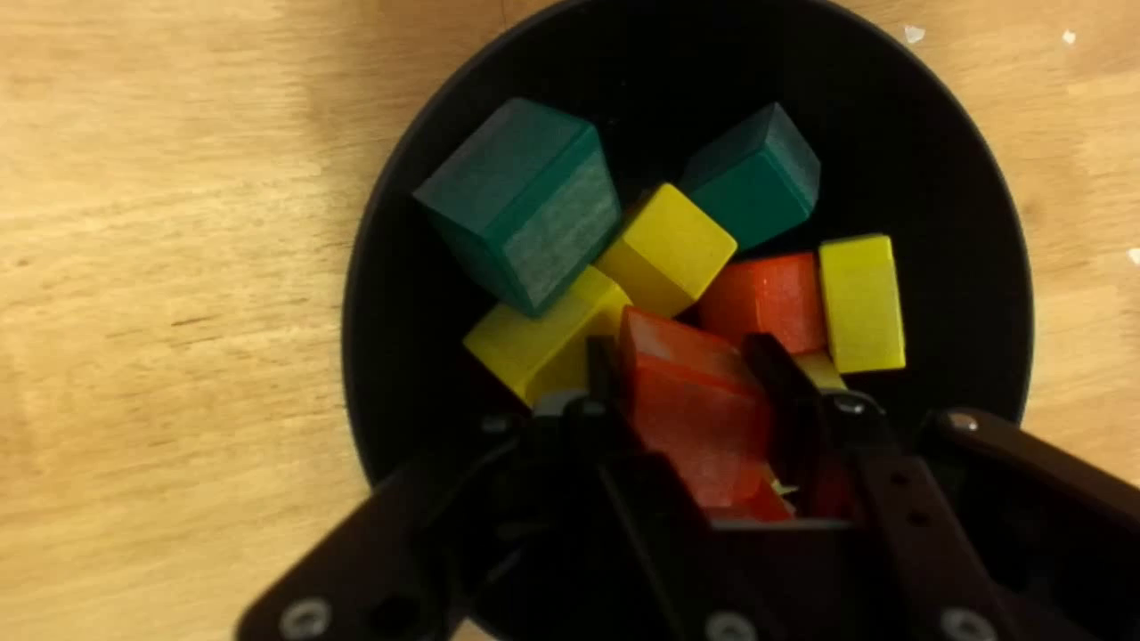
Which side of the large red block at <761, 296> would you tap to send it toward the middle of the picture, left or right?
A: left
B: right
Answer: B
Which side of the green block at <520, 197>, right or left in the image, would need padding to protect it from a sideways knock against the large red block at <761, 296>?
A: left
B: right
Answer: B
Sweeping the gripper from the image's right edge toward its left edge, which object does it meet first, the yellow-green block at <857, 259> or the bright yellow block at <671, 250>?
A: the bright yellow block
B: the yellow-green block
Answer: B
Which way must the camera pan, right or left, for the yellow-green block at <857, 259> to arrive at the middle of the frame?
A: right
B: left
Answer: A
